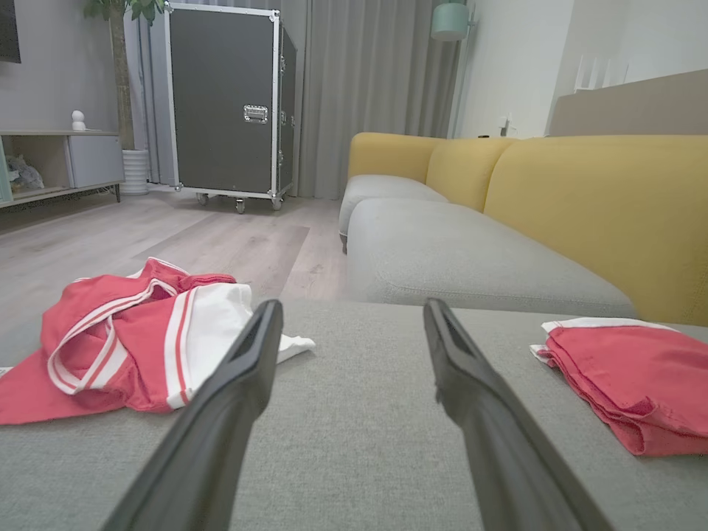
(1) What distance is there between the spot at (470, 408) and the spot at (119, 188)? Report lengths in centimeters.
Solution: ~338.8 cm
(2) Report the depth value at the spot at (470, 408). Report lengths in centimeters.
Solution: ~7.5 cm
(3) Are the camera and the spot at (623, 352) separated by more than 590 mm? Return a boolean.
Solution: false
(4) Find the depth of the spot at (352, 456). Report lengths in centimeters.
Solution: ~23.8 cm
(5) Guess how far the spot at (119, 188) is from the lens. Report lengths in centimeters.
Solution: ~282.7 cm
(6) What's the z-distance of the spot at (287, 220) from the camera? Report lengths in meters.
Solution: ~2.613 m
